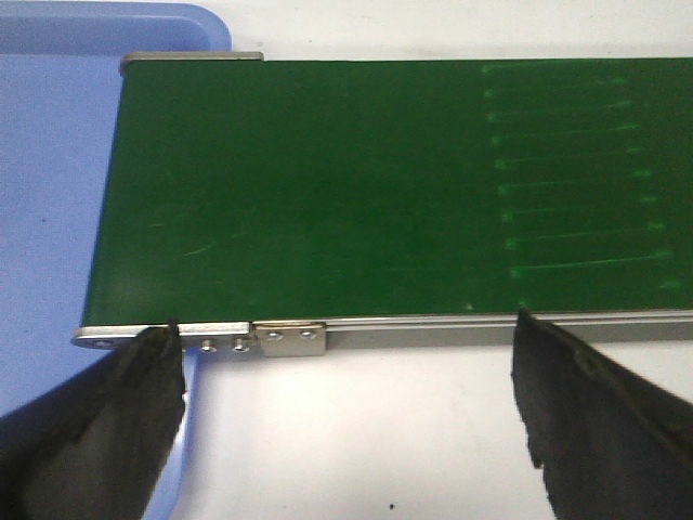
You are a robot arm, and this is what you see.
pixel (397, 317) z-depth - 24.5 cm
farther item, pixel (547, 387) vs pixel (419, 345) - pixel (419, 345)
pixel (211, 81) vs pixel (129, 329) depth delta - 4.9 cm
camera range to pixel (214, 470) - 27.4 cm
